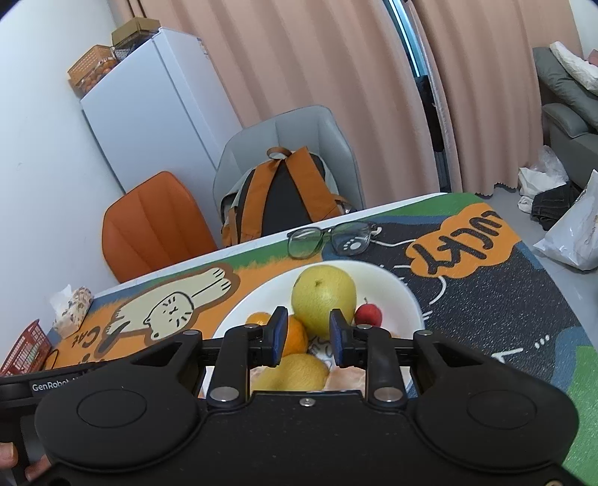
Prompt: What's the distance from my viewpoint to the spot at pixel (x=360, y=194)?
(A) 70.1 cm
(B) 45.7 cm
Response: A

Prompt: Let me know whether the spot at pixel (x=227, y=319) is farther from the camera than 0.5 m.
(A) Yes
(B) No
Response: B

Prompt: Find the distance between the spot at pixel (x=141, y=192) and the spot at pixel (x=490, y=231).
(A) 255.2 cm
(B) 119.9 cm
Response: B

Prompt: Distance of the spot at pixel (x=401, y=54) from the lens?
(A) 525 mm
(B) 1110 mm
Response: B

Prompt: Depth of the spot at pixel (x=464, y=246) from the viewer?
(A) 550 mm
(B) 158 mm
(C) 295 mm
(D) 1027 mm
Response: C

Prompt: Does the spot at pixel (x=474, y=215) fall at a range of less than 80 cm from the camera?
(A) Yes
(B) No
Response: A

